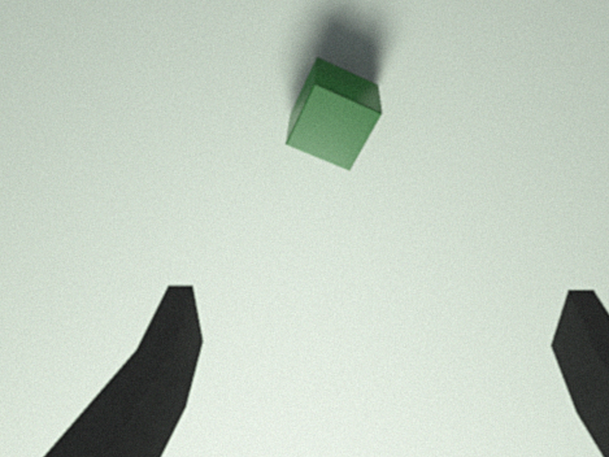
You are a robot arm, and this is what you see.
**Can you tell me whether the point at x=85, y=238 or the block @ x=334, y=114 is closer to the camera?
[A] the point at x=85, y=238
[B] the block @ x=334, y=114**
B

**Can you tell me whether the point at x=459, y=3 or the point at x=185, y=195 is closer to the camera?
[A] the point at x=459, y=3
[B] the point at x=185, y=195**
A

**Can you tell me whether the point at x=3, y=100 or the point at x=364, y=453 is closer to the camera?
[A] the point at x=364, y=453
[B] the point at x=3, y=100**
B

